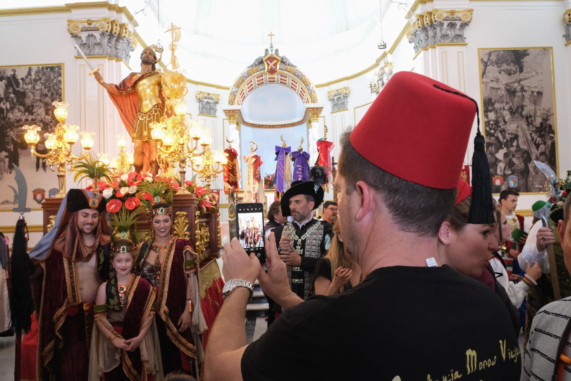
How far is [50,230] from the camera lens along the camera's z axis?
413 cm

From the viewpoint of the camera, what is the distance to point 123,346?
336cm

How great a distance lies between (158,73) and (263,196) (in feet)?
25.1

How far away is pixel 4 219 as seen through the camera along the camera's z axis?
10055 mm

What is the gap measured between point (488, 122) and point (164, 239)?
383 inches

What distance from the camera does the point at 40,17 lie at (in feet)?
34.7

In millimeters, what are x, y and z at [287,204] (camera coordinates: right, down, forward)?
(22, 143, 4125)

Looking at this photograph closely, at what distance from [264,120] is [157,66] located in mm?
5860

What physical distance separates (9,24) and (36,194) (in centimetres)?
463

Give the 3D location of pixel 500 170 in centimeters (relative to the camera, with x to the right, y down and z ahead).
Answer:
(572, -53, 1064)

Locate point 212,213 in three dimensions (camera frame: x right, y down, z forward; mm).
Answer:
(-1190, 378, 6508)

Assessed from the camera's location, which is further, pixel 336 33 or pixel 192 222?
pixel 336 33

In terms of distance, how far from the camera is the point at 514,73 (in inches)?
424

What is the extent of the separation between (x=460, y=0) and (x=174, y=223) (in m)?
10.1

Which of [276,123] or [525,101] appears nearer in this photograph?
[525,101]

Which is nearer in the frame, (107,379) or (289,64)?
(107,379)

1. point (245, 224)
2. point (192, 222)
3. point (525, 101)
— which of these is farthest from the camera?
point (525, 101)

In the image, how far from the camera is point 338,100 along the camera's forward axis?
16891 mm

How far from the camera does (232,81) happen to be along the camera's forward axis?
18.2 m

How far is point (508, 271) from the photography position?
498 centimetres

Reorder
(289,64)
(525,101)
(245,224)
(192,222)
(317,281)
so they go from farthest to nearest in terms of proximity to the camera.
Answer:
1. (289,64)
2. (525,101)
3. (192,222)
4. (317,281)
5. (245,224)

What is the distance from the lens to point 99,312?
3.44 metres

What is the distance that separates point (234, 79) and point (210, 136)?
31.9 feet
